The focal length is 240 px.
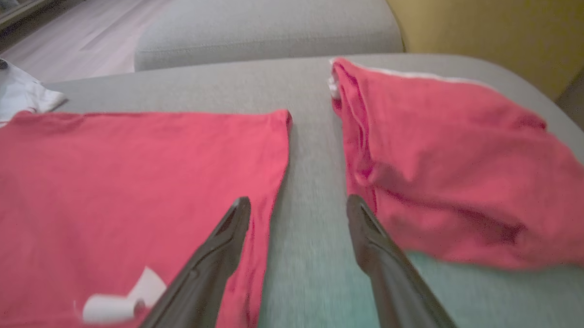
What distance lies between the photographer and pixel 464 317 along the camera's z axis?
11.2 cm

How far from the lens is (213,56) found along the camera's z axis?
1.519 feet

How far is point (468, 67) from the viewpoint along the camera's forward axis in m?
0.301

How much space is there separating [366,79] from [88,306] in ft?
0.646

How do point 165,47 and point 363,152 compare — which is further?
point 165,47

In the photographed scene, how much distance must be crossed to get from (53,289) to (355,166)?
0.644 ft

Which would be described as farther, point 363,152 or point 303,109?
point 303,109

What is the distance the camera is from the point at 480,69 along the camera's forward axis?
11.70 inches

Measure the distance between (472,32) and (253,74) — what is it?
1.161 feet

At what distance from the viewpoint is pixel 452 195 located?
0.126 metres

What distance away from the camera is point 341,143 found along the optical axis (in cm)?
19.4

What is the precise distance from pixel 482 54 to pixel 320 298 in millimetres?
472

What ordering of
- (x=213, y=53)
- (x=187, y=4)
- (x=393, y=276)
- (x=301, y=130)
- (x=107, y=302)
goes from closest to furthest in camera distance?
(x=393, y=276)
(x=107, y=302)
(x=301, y=130)
(x=213, y=53)
(x=187, y=4)

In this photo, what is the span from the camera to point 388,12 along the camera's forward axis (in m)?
0.491

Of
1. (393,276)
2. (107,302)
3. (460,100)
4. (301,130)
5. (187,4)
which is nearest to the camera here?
(393,276)

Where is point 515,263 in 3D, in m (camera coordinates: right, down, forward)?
(0.119, 0.053, 0.118)

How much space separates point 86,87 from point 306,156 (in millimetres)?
310

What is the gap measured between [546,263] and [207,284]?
0.164 metres

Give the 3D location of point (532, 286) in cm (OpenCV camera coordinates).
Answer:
(13.3, 6.7, 11.9)

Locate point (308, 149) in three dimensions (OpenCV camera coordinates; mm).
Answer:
(13, -12, 192)

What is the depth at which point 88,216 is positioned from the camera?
0.162 meters

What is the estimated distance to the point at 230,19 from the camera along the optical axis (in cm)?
47.8

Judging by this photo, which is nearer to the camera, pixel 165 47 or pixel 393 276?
pixel 393 276
